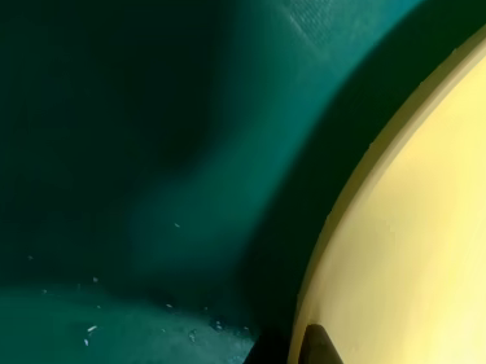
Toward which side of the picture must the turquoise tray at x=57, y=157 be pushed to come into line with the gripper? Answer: Right
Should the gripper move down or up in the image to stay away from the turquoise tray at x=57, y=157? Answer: Down
